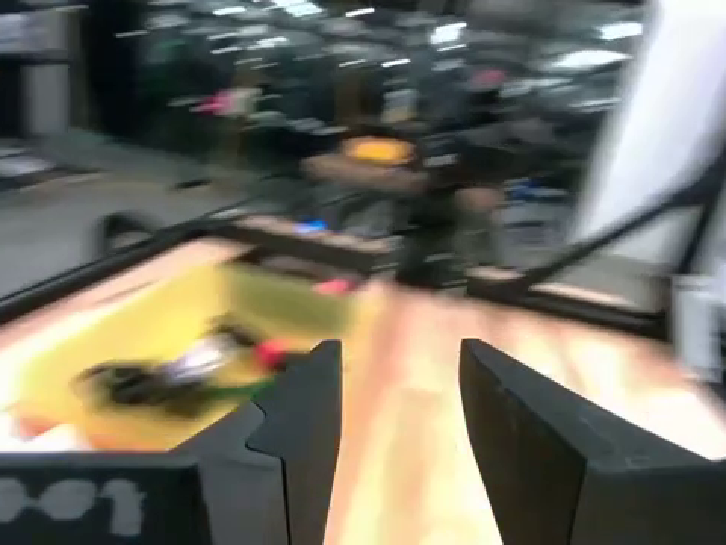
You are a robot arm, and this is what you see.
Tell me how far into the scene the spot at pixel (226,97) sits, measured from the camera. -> Roughly 14.9 feet
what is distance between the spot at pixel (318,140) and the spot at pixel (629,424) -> Roughly 14.8 feet
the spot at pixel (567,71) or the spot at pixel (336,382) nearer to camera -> The spot at pixel (336,382)
